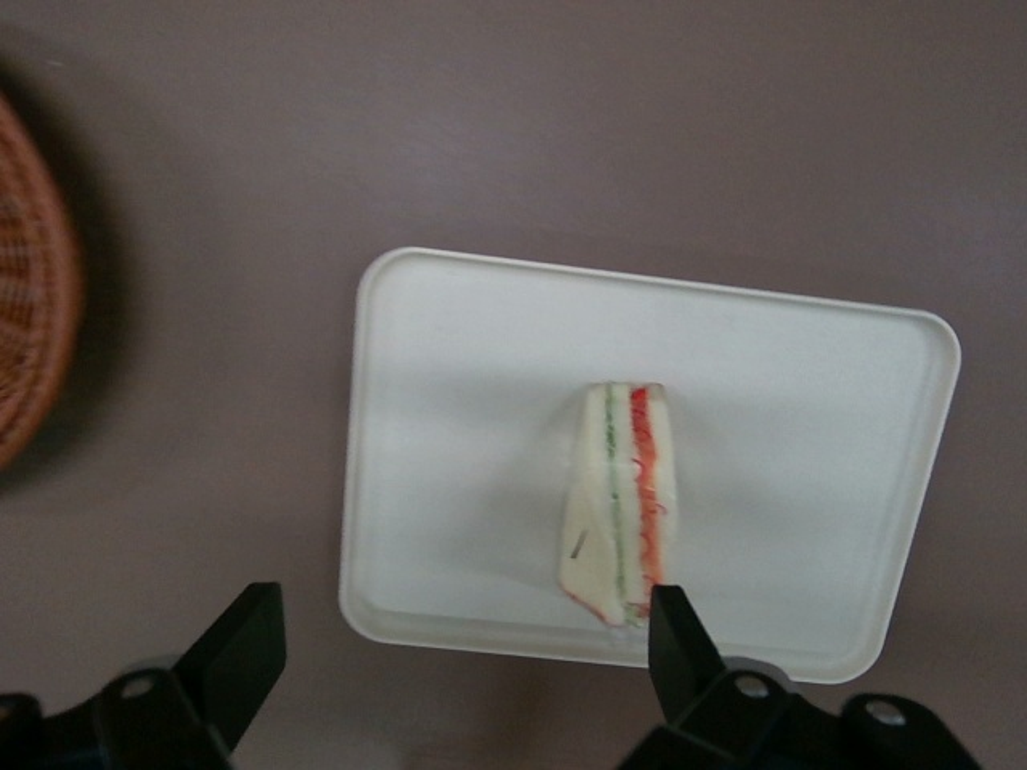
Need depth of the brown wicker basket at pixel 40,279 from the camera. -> 322 mm
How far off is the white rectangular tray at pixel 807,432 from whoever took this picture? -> 405 mm
